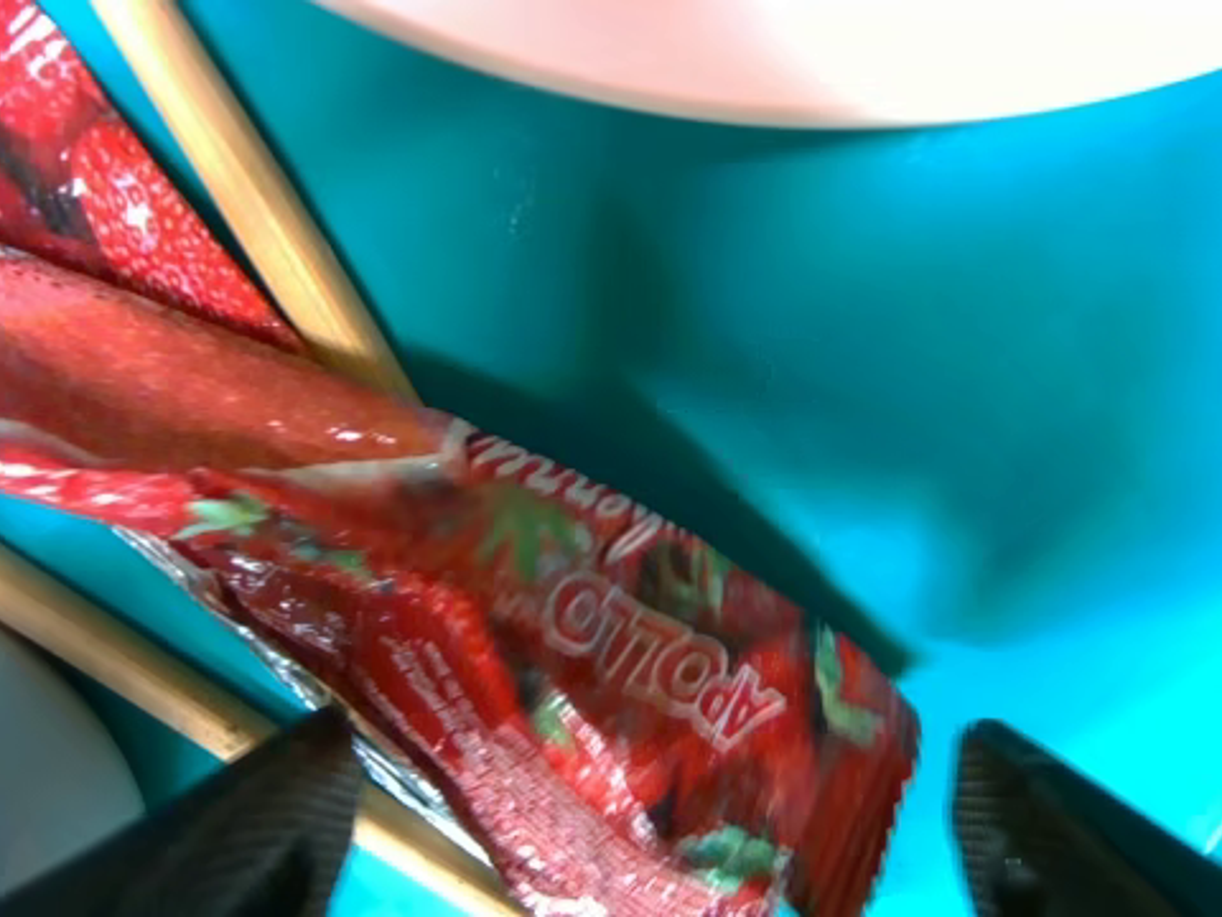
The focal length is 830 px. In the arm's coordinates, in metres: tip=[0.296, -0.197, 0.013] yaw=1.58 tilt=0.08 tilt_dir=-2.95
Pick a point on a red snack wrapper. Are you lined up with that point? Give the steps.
Red snack wrapper: pixel (660, 737)
Going straight down, the gripper lands at: (651, 753)
Offset right in the image ≈ 0.001 m
Offset up in the image ≈ 0.008 m
Image right, in the arm's axes = (cos(yaw), sin(yaw)) = (cos(1.58), sin(1.58)) = (-0.009, 1.000)
Image up, in the arm's axes = (-sin(yaw), cos(yaw)) = (-1.000, -0.009)
Move = offset right · image right + offset up · image up = 0.001 · (-0.009, 1.000) + 0.008 · (-1.000, -0.009) = (-0.008, 0.001) m
Target = tip + move = (0.296, -0.197) + (-0.008, 0.001) = (0.288, -0.196) m
Length of the move = √((-0.008)² + 0.001²) = 0.008 m
Lined up (within 0.02 m)? 0.008 < 0.02, so yes
